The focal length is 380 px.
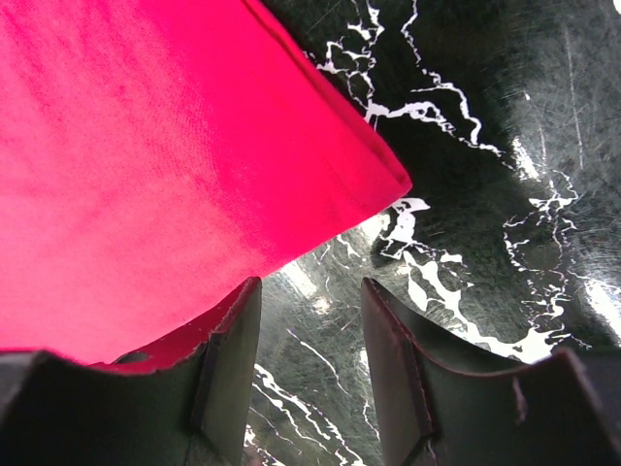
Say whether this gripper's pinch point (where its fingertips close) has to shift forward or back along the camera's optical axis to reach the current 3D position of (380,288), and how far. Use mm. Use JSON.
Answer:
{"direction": "back", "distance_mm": 21}

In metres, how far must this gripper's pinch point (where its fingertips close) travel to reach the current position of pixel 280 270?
0.029

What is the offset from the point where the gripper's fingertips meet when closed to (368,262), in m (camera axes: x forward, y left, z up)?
(0.008, -0.024, 0.009)

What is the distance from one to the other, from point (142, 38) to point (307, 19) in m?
0.061

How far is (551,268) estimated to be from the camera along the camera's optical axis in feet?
0.443

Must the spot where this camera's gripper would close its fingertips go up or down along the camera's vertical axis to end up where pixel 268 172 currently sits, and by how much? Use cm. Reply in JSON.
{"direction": "up", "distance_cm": 4.4}

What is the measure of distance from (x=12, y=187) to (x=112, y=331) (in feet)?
0.334

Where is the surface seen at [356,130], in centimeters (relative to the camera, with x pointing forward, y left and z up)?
(12.7, -1.4, 3.6)

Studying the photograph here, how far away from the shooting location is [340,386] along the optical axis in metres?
0.206

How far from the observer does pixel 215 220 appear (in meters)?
0.167

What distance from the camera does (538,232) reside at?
0.130 m

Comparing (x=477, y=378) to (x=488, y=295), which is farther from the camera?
(x=488, y=295)

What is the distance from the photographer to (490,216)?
0.132 metres

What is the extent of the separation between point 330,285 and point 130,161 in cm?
10.3

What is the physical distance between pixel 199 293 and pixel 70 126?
9.6 centimetres

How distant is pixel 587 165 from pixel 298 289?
120mm

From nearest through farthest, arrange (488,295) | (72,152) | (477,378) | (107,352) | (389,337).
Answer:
(477,378)
(389,337)
(488,295)
(72,152)
(107,352)

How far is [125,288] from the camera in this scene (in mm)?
215

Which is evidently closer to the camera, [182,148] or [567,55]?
[567,55]

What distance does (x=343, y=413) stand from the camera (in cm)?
21.8

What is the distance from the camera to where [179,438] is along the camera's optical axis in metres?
0.063

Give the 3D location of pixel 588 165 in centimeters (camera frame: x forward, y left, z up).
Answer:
(11.4, -8.3, 2.2)

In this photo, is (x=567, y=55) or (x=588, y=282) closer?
(x=567, y=55)

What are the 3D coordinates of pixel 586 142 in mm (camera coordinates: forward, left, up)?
(111, -80, 28)

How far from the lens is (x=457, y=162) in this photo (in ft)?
0.411

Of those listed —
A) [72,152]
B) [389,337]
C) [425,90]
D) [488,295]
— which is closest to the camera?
[389,337]

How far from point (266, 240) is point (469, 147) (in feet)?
0.289
